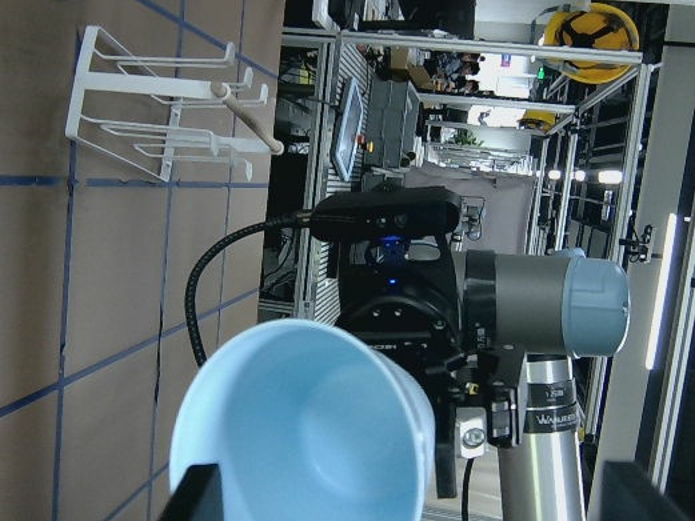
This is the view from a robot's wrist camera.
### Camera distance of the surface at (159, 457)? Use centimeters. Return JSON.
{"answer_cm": 103.3}

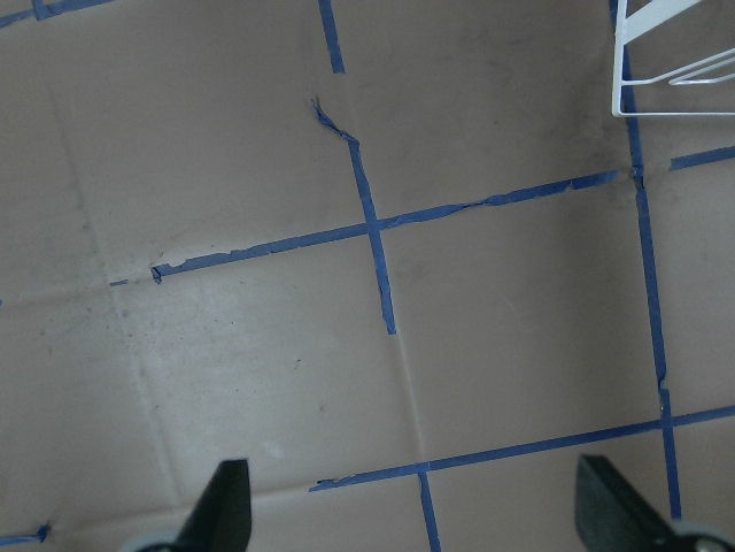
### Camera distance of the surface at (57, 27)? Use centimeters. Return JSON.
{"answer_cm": 45.4}

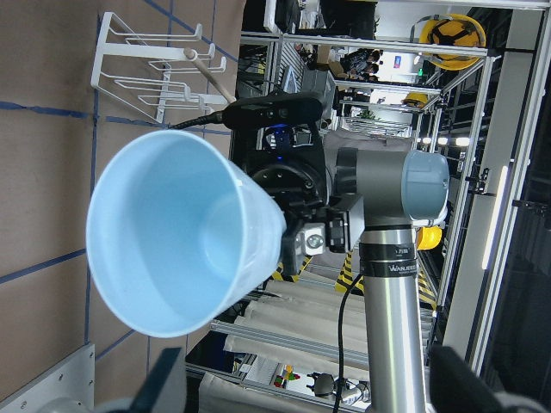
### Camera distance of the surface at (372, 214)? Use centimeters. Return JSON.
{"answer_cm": 43.5}

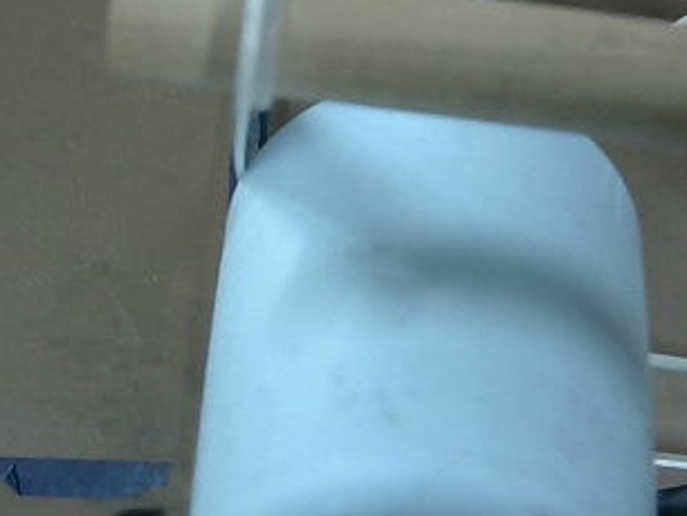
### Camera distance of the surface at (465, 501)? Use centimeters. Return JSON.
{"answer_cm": 12.3}

